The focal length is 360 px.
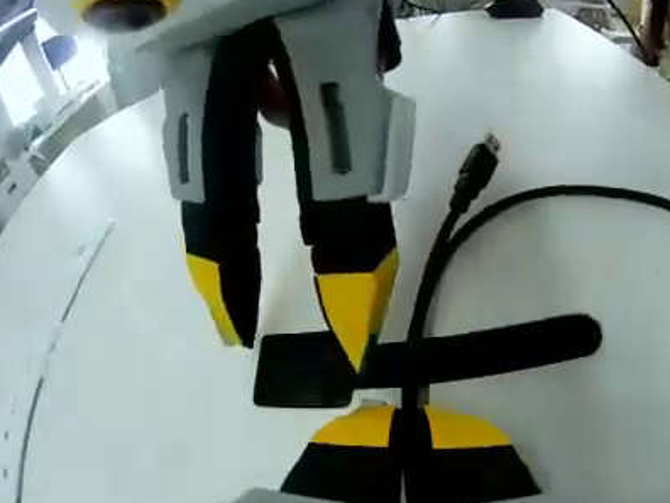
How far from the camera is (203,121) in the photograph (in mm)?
112

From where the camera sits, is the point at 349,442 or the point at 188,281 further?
the point at 188,281

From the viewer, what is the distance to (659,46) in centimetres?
51.9

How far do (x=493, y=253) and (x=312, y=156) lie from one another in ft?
0.34

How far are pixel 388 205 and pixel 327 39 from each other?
0.167ft

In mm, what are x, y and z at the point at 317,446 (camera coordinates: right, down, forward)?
(-6, 48, 79)

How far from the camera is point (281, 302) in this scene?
17.7 cm

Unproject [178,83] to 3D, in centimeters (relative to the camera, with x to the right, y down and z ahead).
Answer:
(-5.9, -5.8, 11.0)

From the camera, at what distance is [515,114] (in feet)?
0.75

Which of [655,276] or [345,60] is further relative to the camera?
[655,276]

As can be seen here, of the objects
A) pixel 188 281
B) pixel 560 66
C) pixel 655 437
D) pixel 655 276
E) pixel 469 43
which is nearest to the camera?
pixel 655 437

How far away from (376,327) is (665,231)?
0.16 meters

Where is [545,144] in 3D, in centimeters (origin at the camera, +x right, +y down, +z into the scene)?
(13.6, -7.1, 19.7)

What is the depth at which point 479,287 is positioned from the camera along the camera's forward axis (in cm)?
14.8

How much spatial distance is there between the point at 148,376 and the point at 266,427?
0.274 ft

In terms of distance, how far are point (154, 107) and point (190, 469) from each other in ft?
2.05

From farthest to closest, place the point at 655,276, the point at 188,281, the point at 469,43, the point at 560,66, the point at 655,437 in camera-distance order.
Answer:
the point at 469,43
the point at 560,66
the point at 188,281
the point at 655,276
the point at 655,437

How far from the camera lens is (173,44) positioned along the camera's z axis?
90 millimetres

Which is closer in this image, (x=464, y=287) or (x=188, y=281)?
(x=464, y=287)

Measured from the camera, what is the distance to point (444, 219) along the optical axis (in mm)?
181

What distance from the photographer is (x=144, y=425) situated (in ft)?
0.49

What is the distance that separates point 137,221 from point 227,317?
20.5cm

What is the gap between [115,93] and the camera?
4.298 feet
